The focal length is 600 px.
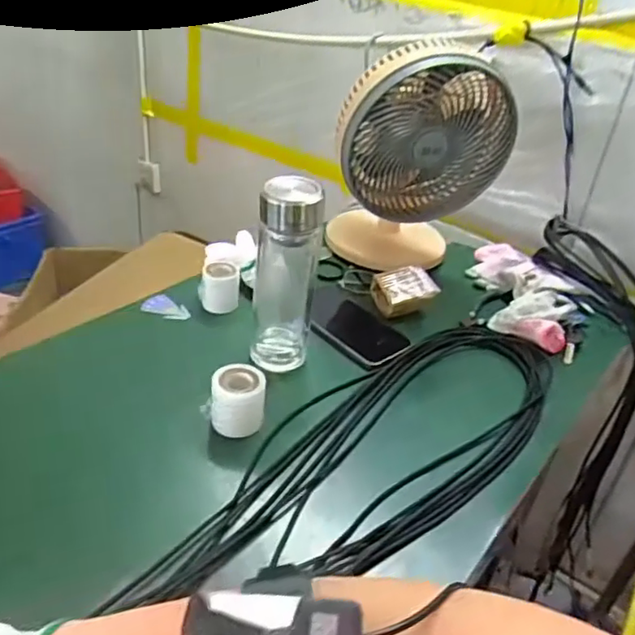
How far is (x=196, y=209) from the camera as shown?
67.80 inches

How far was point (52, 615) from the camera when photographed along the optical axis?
0.611 m

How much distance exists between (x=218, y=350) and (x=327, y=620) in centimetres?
52.2

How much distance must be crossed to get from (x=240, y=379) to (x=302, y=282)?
13.8 centimetres

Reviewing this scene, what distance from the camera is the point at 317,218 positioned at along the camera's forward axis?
602mm

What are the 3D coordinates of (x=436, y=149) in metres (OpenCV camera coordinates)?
(0.151, -0.213, 0.767)

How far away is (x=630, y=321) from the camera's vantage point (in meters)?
0.830

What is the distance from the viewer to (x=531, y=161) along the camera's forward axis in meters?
1.066

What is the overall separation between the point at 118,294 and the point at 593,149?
1116 millimetres

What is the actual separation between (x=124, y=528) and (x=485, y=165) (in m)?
0.639

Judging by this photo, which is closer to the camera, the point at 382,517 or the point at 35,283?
the point at 382,517

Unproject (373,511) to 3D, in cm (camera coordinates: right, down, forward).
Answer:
(4.9, 16.8, 52.3)

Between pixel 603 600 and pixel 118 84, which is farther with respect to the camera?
pixel 118 84

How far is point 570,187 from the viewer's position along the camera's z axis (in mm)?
1075

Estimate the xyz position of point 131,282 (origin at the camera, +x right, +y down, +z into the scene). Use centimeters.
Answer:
(-47.5, -8.8, 154.8)

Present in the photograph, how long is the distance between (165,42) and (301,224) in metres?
1.200

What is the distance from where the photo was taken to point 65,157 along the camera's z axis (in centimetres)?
187.2

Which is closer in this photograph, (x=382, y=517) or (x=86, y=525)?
(x=382, y=517)

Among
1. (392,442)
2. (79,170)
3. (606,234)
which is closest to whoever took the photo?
(392,442)

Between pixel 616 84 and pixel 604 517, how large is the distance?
797 mm

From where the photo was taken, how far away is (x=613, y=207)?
996 millimetres

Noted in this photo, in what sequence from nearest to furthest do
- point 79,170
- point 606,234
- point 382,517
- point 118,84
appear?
point 382,517 < point 606,234 < point 118,84 < point 79,170

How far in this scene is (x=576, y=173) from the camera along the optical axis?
1061 millimetres
